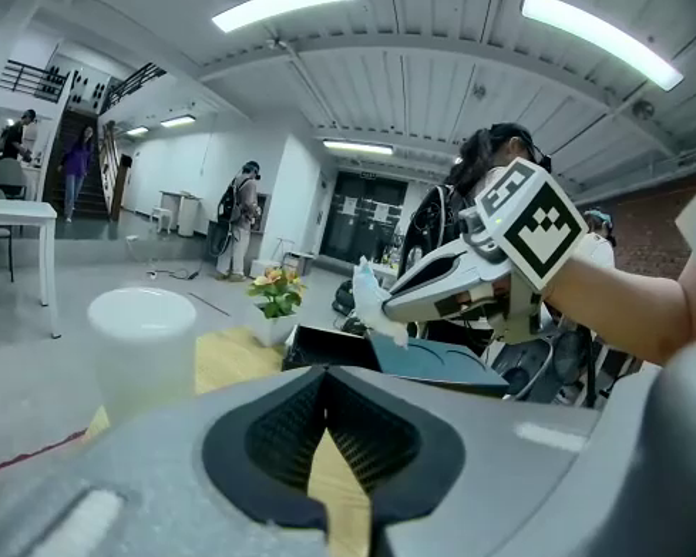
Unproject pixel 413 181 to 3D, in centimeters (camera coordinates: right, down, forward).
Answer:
(141.6, -201.6, 424.3)

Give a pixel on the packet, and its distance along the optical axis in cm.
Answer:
[365, 297], 23.3 cm

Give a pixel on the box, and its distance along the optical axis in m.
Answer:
[326,346], 0.414 m

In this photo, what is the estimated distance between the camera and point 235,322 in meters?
1.730

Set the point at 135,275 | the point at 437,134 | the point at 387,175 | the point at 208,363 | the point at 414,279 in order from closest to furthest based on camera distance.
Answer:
the point at 414,279
the point at 208,363
the point at 135,275
the point at 437,134
the point at 387,175

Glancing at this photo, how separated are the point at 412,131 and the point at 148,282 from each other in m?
4.244

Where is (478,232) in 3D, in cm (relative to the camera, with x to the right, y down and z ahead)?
(12.2, -4.0, 18.4)

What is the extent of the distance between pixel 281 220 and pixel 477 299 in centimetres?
354.5

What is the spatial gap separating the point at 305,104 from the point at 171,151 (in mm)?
3141

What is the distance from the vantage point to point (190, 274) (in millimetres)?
2371

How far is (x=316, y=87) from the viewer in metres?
2.294

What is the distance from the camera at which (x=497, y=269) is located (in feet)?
0.522

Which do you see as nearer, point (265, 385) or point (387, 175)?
point (265, 385)

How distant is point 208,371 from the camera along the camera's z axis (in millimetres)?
263

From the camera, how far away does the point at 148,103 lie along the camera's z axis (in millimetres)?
2387

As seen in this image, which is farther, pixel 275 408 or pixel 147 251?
pixel 147 251

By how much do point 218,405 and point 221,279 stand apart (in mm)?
2998

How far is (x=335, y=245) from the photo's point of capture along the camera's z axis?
4626 millimetres

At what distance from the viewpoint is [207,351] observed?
0.991ft
